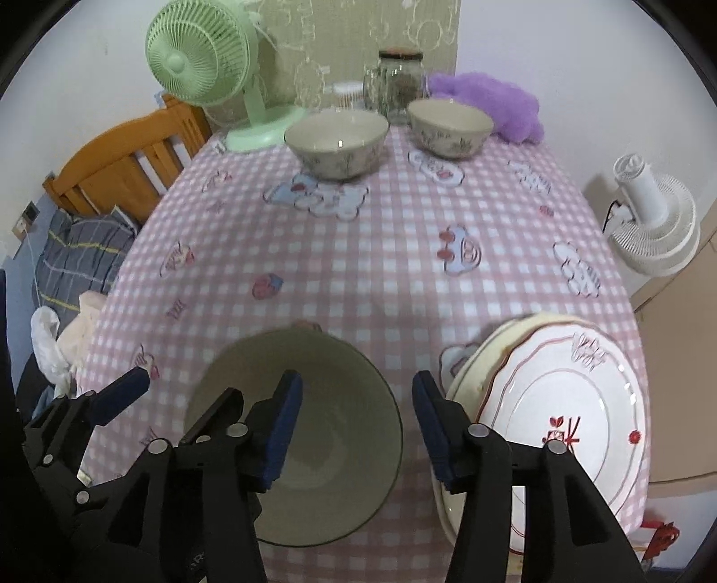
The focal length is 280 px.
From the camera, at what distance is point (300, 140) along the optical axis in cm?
29.9

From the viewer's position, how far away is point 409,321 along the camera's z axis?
0.23 m

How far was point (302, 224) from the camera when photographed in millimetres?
298

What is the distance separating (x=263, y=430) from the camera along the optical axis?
7.5cm

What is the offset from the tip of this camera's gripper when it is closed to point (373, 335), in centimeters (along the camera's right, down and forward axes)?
(1.4, -1.3, 10.2)

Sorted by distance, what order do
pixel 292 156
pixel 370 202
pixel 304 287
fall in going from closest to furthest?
pixel 304 287
pixel 370 202
pixel 292 156

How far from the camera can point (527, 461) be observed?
0.06 m

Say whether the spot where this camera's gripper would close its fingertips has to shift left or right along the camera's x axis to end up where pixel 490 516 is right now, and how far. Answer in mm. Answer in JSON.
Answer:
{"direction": "right", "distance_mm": 29}

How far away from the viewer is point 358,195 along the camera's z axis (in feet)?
1.03

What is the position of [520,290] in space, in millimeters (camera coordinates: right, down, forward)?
(164, -17, 241)

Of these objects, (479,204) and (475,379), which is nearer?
(475,379)

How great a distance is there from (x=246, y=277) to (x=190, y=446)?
223 mm

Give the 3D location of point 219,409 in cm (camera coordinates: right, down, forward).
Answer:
(-6.3, 4.7, 11.0)

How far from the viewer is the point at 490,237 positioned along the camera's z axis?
27.4cm

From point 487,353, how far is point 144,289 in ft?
1.24

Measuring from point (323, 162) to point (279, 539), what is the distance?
326 millimetres

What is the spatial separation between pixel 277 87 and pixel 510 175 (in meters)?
0.48

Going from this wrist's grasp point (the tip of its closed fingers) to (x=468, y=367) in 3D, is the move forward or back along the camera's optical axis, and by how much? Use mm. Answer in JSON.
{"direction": "forward", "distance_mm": 46}

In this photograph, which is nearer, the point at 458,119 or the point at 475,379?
the point at 475,379

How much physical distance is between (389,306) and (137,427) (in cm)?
28.6

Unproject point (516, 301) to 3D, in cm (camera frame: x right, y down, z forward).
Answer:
(15.6, -0.6, 23.6)

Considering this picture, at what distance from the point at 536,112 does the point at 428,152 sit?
0.884ft

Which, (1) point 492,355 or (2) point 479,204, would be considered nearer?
(1) point 492,355

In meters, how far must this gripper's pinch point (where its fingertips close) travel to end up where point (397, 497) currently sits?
0.12

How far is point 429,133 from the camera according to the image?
0.30 meters

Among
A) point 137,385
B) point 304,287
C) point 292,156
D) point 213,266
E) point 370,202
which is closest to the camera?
point 137,385

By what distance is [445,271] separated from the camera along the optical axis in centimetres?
25.6
